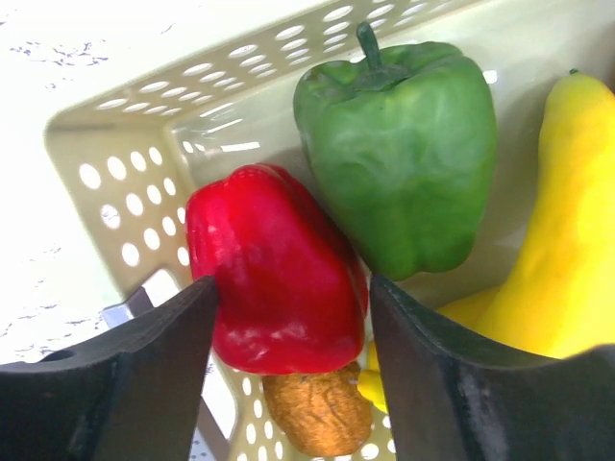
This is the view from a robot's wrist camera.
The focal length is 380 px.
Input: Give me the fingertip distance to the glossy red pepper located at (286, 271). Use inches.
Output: About 0.7 inches.
